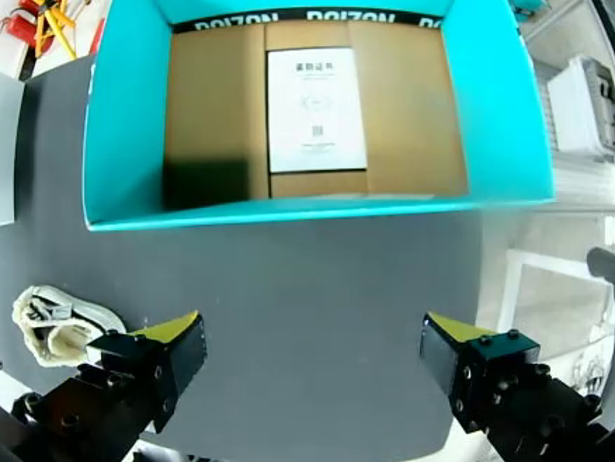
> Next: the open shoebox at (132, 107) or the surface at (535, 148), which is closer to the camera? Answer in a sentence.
From the camera's viewpoint, the closer of the open shoebox at (132, 107) and the surface at (535, 148) is the surface at (535, 148).
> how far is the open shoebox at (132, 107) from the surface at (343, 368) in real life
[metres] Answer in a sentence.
The Euclidean distance from the surface at (343, 368) to the open shoebox at (132, 107) measures 0.406 metres.
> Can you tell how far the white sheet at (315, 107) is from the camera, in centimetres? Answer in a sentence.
In camera coordinates, the white sheet at (315, 107) has a depth of 33.8 centimetres.
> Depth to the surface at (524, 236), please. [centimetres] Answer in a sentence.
The distance from the camera to the surface at (524, 236) is 45.0 centimetres.
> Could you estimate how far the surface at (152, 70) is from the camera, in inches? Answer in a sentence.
In this image, the depth of the surface at (152, 70) is roughly 11.5 inches.
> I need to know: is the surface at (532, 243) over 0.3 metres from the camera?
yep
